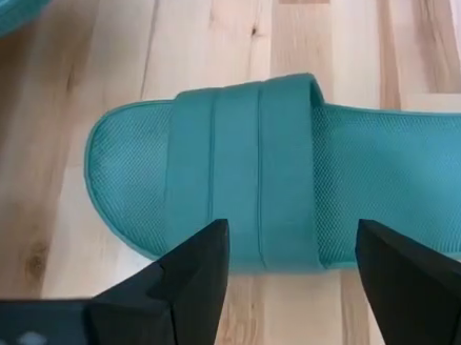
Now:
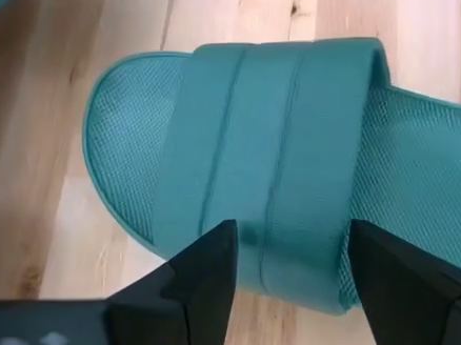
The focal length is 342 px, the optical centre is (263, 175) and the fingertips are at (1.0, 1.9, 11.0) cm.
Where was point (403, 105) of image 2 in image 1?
[337, 116]
